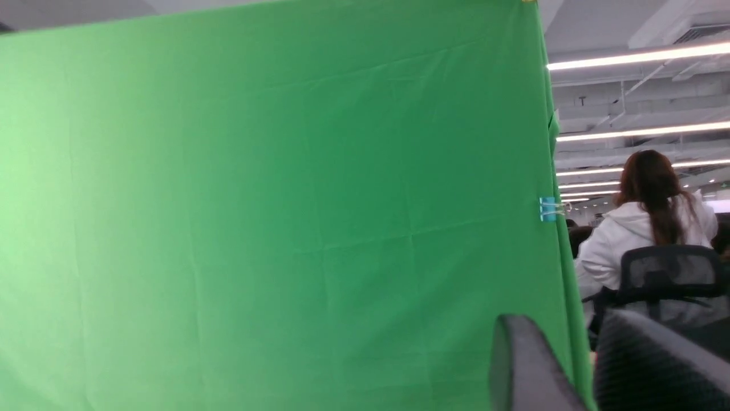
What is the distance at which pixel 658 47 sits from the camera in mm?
3335

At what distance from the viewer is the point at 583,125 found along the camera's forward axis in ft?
13.522

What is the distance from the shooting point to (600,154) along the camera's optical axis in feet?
13.587

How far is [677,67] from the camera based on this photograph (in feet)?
12.282

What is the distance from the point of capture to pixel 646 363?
9.2 cm

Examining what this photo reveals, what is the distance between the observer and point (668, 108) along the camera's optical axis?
3.990 meters

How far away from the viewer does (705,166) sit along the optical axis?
160.96 inches

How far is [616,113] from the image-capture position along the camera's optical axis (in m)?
4.071

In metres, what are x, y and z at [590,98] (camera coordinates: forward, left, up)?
(4.129, -1.712, 0.927)

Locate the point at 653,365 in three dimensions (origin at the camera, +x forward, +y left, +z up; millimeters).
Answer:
(91, -49, -26)

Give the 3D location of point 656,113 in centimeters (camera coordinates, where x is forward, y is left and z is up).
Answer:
(399.9, -216.1, 78.3)

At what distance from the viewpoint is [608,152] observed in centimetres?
413.0
